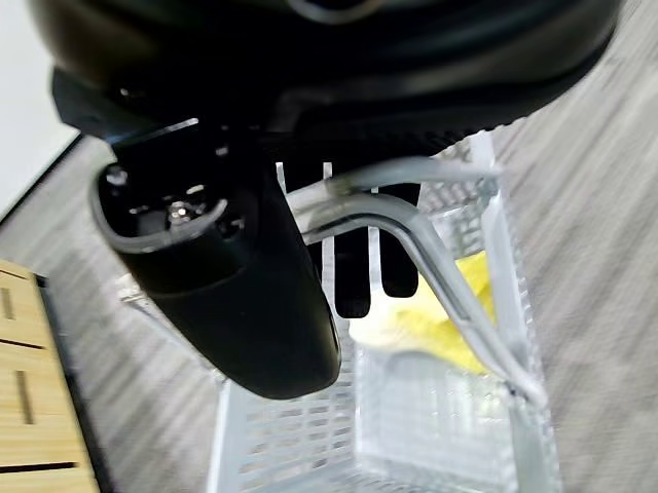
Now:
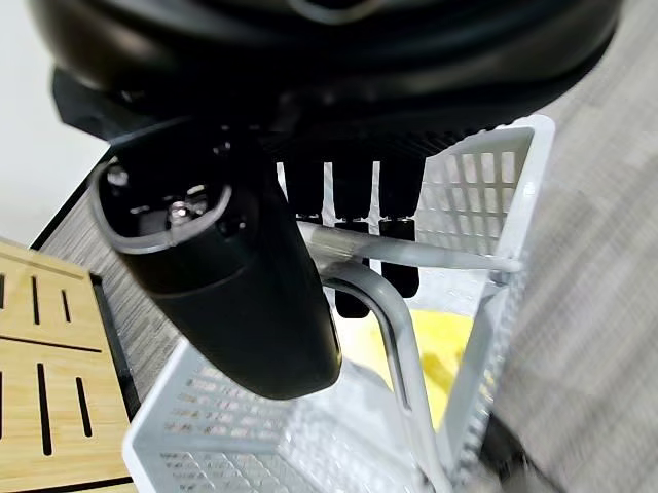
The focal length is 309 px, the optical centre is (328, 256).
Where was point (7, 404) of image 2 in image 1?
out of view
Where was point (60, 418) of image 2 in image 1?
[1, 406]
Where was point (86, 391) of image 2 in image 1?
[28, 384]
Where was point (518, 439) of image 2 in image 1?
hidden
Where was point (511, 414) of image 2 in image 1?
hidden
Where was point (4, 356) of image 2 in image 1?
out of view
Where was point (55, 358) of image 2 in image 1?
out of view
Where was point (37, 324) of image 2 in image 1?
out of view
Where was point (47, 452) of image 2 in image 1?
out of view
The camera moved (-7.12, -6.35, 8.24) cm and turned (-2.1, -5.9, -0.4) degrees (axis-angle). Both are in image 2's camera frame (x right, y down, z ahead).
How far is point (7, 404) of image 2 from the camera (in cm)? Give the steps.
Match in image 1: out of view, so can't triangulate
Estimated depth: about 73.3 cm
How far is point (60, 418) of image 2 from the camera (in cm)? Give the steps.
Match in image 1: (1, 406)
Lens distortion: too large to triangulate
Estimated depth: about 79.2 cm
